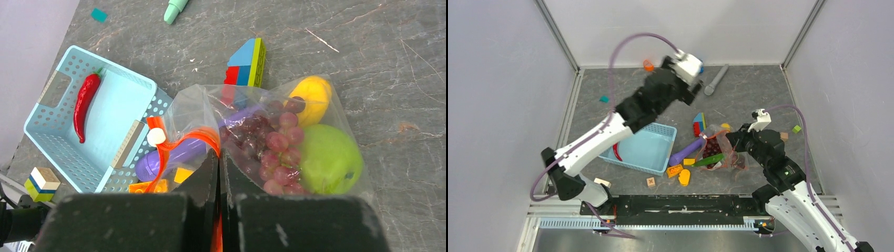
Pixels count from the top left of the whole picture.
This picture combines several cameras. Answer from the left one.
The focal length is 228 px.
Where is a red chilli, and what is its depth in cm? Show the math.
Pixel: (84, 102)
Opposite edges: (76, 134), (94, 73)
Size in pixels = √((94 - 76)² + (134 - 73)²) = 64 px
Actual size ≈ 14.4 cm
Depth = focal length · actual size / size in pixels = 228 · 14.4 / 64 = 51.3 cm
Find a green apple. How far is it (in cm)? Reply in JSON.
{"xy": [329, 157], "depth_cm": 23.4}
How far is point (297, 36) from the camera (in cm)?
36.3
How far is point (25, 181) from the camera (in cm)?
55.9
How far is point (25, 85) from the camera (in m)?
0.675
